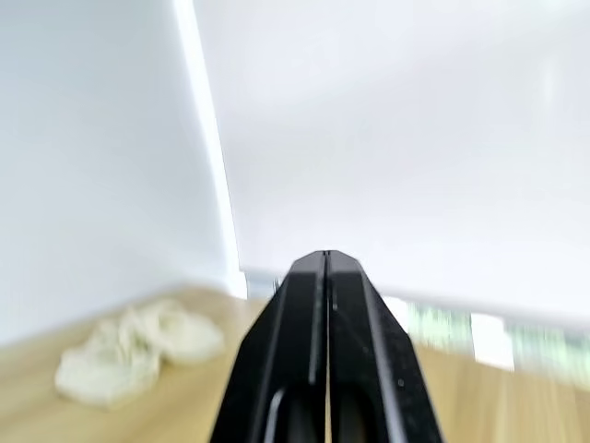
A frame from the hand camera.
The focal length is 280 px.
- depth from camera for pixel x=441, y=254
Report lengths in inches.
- 21.1 in.
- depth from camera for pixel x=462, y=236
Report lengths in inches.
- 20.1 in.
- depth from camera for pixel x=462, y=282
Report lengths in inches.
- 20.7 in.
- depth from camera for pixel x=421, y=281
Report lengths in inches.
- 22.4 in.
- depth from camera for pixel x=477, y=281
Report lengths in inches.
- 20.1 in.
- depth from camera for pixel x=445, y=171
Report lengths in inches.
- 19.8 in.
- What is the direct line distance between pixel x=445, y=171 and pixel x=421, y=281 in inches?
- 8.5 in.
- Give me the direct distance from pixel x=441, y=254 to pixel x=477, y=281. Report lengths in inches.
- 3.0 in.
